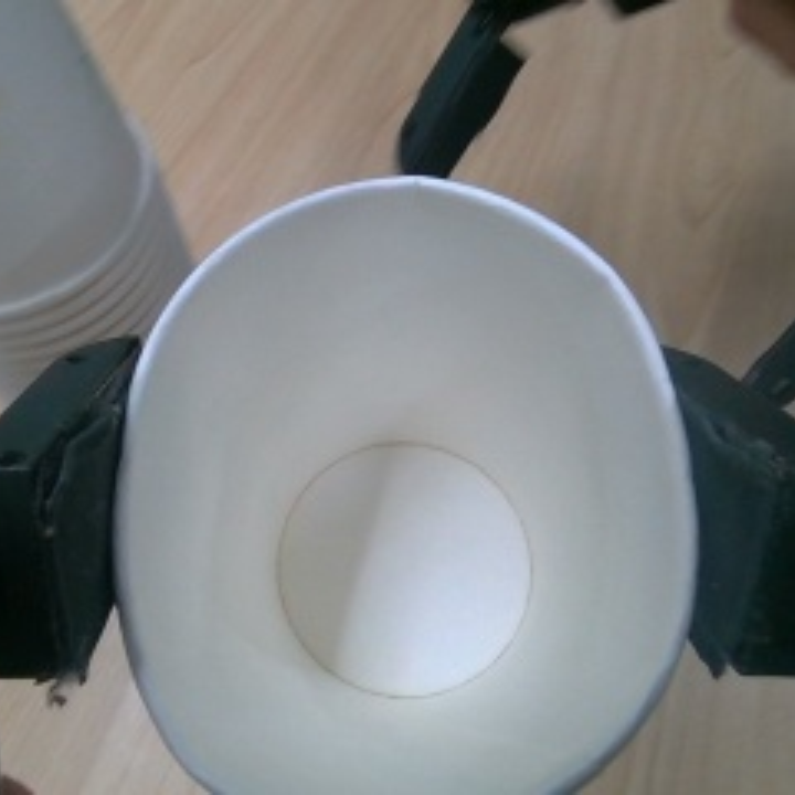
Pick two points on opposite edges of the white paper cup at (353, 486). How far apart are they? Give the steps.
Actual size ≈ 6.7 cm
Edge pixels: (120, 486), (690, 486)
Size in the image = 690 − 120 = 570 px
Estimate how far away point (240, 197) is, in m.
0.29
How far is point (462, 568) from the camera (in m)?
0.11
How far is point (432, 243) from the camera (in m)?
0.10
